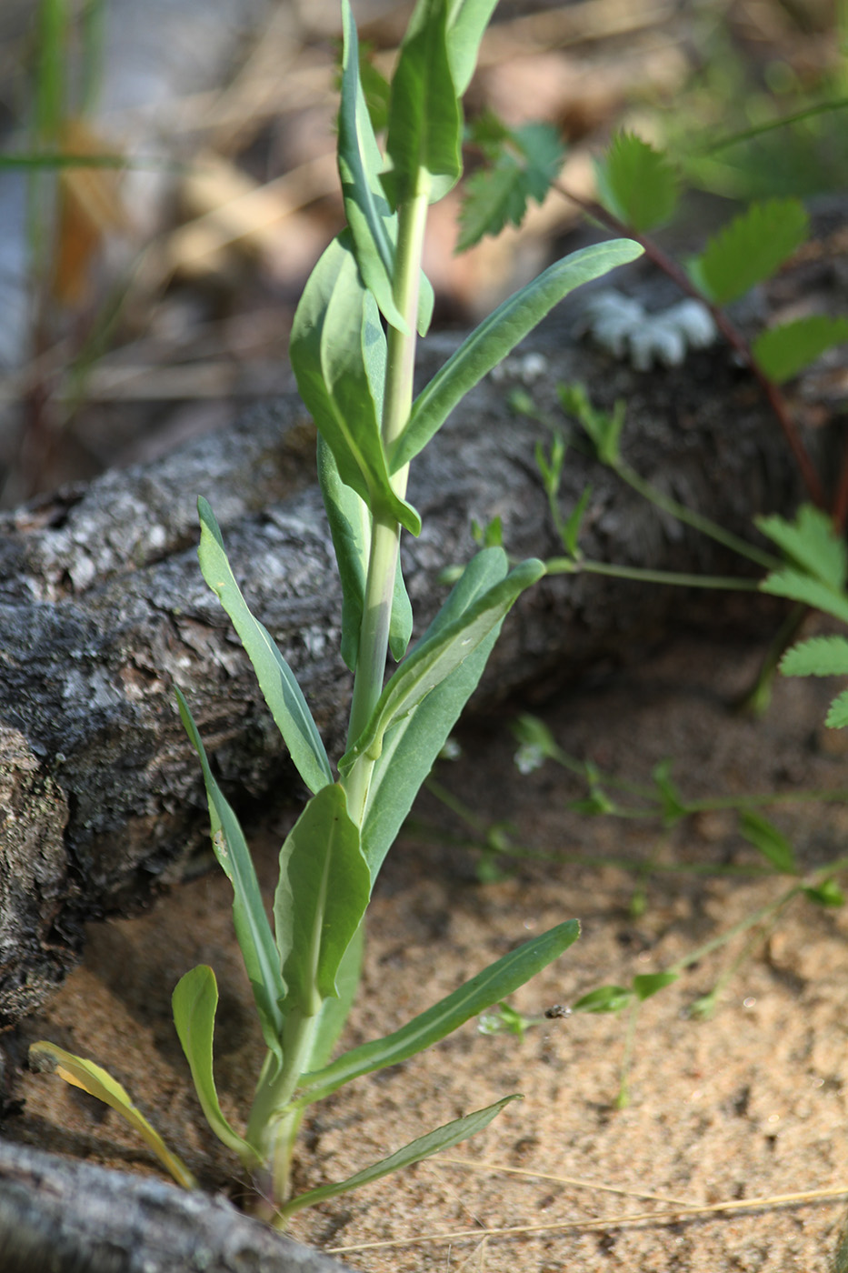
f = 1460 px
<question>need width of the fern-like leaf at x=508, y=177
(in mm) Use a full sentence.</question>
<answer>The span of the fern-like leaf at x=508, y=177 from edge to edge is 18 millimeters.</answer>
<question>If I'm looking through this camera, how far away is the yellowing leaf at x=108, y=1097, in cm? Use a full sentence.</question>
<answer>Seen from the camera, the yellowing leaf at x=108, y=1097 lies at a depth of 22.5 centimeters.</answer>
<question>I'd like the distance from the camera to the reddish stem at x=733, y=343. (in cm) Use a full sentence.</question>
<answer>Seen from the camera, the reddish stem at x=733, y=343 lies at a depth of 32.4 centimeters.</answer>
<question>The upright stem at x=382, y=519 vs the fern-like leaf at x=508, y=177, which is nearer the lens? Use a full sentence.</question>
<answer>Between the fern-like leaf at x=508, y=177 and the upright stem at x=382, y=519, the nearer to the camera turns out to be the upright stem.</answer>
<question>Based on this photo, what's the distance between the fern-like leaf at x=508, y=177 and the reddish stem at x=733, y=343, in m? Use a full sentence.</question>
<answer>The actual distance between the fern-like leaf at x=508, y=177 and the reddish stem at x=733, y=343 is close to 0.065 meters.</answer>
